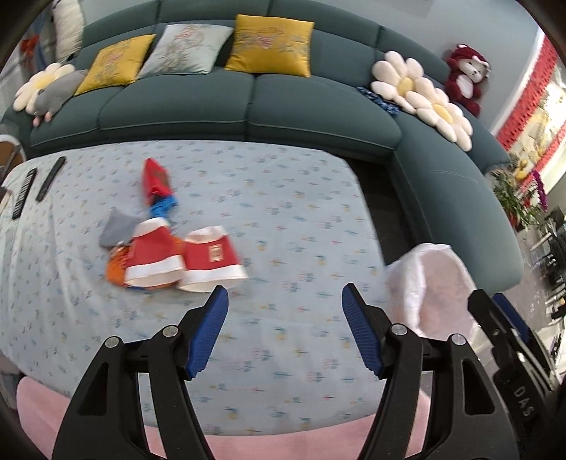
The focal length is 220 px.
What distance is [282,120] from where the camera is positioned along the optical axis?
0.763 meters

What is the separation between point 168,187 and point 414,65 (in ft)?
5.267

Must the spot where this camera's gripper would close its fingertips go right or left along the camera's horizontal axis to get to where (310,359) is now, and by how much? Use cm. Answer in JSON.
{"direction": "right", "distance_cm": 3.6}

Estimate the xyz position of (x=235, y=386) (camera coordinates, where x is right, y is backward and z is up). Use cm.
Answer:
(-6.1, -22.0, -19.8)

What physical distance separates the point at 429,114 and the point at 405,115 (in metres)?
0.188

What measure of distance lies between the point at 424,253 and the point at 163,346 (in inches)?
16.29

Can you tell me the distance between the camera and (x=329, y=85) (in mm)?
890

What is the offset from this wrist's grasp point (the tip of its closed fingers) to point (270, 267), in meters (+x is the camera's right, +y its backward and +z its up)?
(-0.020, -0.192, -0.021)

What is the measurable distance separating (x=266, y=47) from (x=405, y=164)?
869mm

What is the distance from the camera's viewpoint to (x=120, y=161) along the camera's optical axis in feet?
1.244

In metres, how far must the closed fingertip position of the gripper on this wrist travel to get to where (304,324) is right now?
0.183

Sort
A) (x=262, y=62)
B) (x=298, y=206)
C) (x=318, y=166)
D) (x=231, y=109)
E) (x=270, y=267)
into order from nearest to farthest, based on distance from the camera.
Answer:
(x=270, y=267), (x=298, y=206), (x=318, y=166), (x=231, y=109), (x=262, y=62)

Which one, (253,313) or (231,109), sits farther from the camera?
(231,109)

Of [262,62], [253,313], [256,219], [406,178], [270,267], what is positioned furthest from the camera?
[262,62]

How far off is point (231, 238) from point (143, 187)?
0.702 ft

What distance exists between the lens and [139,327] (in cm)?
22.9

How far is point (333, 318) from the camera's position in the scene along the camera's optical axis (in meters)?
0.295

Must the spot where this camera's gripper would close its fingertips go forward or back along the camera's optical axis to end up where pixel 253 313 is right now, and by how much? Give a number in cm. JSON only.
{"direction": "forward", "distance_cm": 14.9}

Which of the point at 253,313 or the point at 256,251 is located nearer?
the point at 253,313

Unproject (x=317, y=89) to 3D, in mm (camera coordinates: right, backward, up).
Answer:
(154, -837, 639)

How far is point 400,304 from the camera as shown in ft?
0.985

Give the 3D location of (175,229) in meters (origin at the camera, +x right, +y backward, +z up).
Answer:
(-0.176, -0.324, 0.000)

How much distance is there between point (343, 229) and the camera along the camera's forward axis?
38.7 cm

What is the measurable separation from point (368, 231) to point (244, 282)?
0.248m

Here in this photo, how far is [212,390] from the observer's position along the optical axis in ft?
0.688

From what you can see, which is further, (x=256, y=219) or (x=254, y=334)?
(x=256, y=219)

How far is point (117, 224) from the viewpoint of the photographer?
0.968 ft
